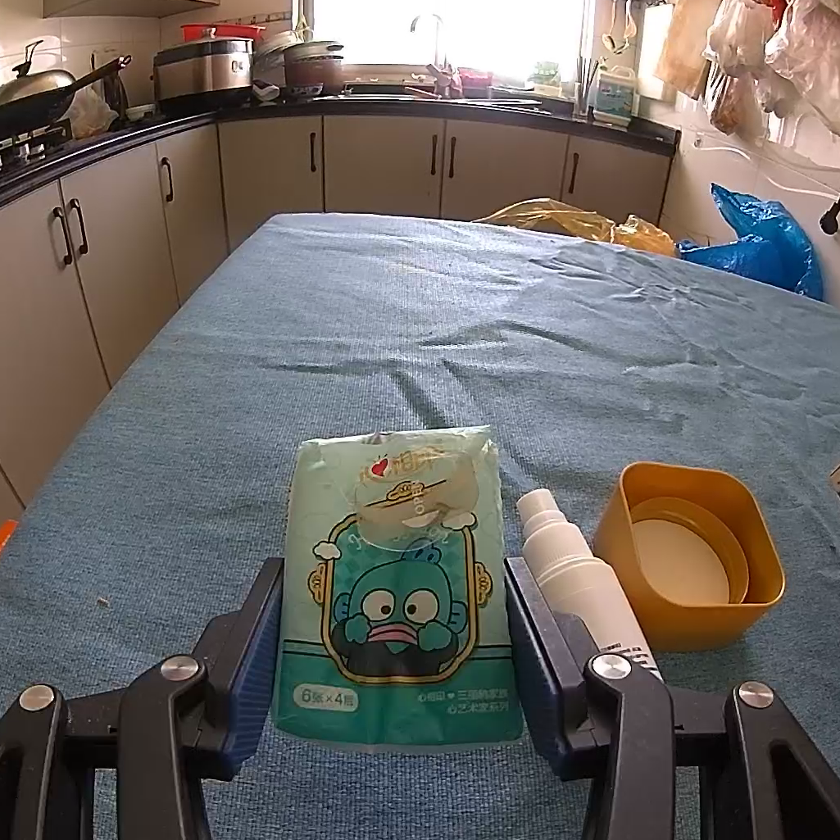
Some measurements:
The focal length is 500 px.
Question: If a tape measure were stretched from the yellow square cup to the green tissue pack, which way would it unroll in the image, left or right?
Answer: left

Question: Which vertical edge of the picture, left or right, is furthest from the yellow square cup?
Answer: left

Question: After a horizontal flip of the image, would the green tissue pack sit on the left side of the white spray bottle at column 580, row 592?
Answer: no

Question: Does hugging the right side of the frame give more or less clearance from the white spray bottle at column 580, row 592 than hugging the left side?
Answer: less

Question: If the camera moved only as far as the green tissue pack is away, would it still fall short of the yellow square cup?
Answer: yes

